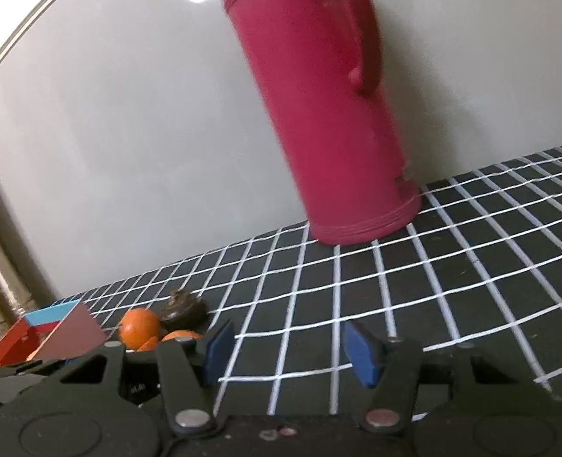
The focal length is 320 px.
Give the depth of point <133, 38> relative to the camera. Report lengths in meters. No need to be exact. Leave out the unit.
0.38
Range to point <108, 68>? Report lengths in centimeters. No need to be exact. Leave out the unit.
40
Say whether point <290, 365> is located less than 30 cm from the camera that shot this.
yes
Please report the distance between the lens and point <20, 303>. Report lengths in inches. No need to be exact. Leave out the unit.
21
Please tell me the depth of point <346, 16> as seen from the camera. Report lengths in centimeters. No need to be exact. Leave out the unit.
24
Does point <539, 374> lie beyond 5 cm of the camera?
yes
